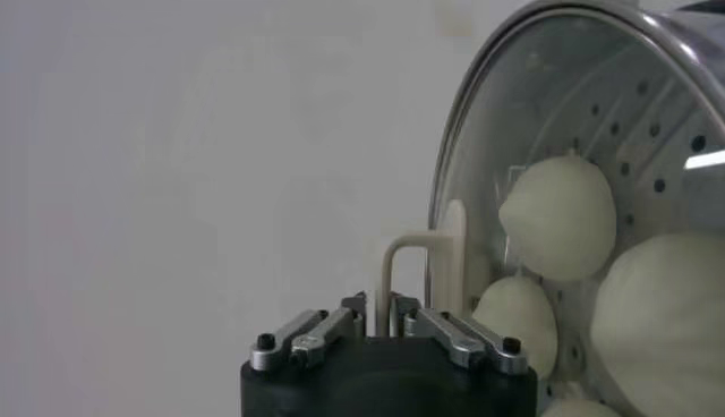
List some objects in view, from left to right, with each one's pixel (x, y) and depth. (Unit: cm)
1. white steamed bun: [512, 306]; 26.4 cm
2. white steamed bun: [559, 214]; 21.3 cm
3. white steamed bun: [658, 323]; 13.6 cm

